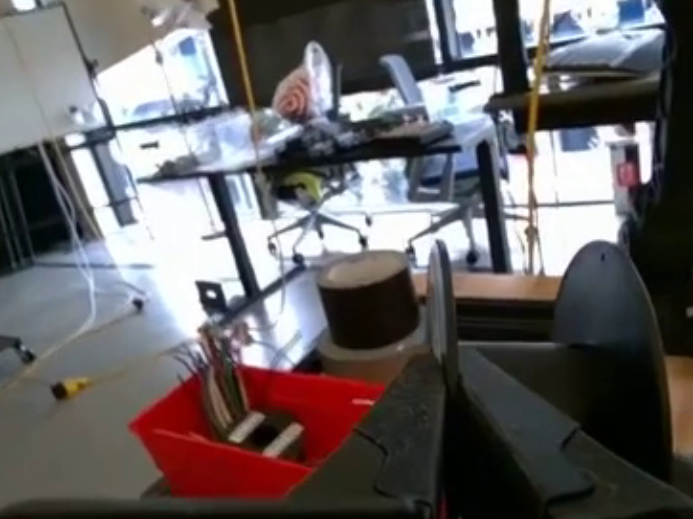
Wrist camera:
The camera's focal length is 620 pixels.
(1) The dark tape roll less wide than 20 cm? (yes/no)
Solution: yes
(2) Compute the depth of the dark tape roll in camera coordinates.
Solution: 63.5 cm
